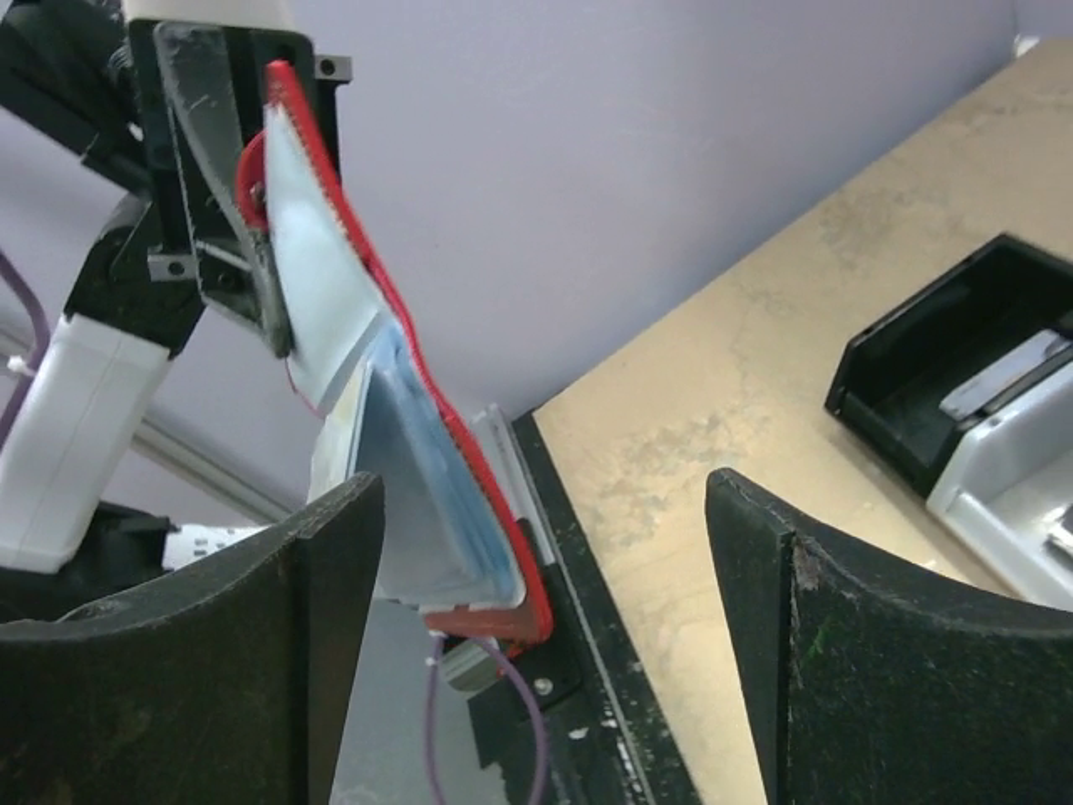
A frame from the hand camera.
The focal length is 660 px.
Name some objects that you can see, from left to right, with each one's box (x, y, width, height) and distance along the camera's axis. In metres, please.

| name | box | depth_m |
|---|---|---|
| black plastic tray | [825, 235, 248, 261] | 0.539 |
| white plastic tray | [925, 364, 148, 246] | 0.451 |

